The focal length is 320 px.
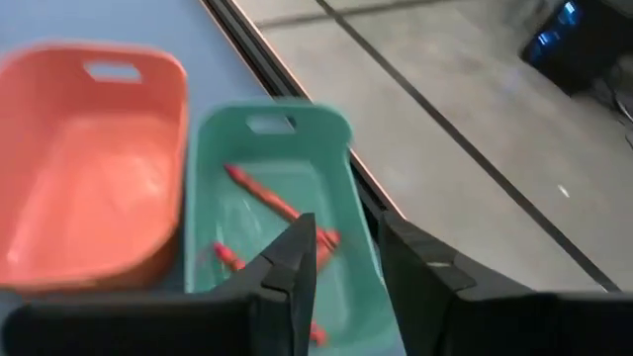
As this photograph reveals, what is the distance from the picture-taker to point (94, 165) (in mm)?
225

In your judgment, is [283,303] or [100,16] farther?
[100,16]

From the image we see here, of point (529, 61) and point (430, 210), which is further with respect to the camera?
point (529, 61)

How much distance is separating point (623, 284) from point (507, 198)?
525 millimetres

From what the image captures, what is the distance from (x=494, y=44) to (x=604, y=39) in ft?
1.94

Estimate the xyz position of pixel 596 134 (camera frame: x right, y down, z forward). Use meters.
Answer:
(1.640, -0.249, 1.844)

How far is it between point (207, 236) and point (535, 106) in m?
2.24

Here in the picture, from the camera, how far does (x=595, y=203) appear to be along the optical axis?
1.52 metres

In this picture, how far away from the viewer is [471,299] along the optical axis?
0.06 meters

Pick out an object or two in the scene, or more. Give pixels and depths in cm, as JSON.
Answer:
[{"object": "empty orange bin", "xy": [89, 167], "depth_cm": 22.4}, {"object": "teal bin", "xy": [272, 188], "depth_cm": 24.4}]

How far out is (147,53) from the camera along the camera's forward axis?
219 millimetres

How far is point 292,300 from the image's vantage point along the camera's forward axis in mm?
61

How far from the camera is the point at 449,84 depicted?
6.054 feet

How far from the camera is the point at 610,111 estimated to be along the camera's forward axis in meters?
2.02

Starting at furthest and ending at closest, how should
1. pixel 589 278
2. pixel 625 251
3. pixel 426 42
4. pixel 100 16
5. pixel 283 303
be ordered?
pixel 426 42, pixel 625 251, pixel 589 278, pixel 100 16, pixel 283 303

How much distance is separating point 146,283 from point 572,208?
1829 millimetres

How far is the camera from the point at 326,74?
66.27 inches

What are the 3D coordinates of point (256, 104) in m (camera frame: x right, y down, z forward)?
(-0.038, -0.049, 0.215)
